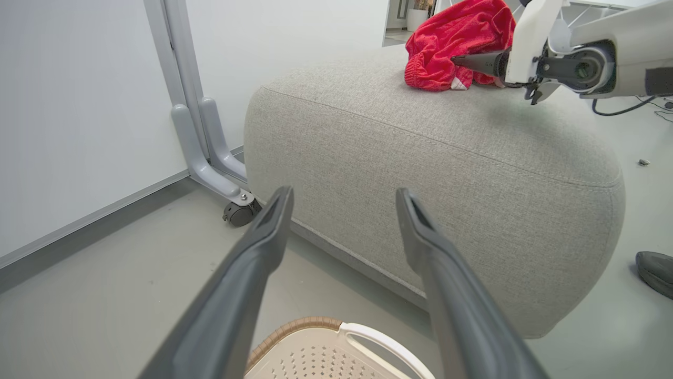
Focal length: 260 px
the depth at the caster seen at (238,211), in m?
~0.621 m.
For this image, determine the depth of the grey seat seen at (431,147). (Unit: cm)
~31.1 cm.
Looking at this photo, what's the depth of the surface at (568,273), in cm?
~27.3 cm.
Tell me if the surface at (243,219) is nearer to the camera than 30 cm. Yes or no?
No.
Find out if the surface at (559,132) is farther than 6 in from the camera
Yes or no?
Yes.
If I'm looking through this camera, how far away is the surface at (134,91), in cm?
~50.8 cm.
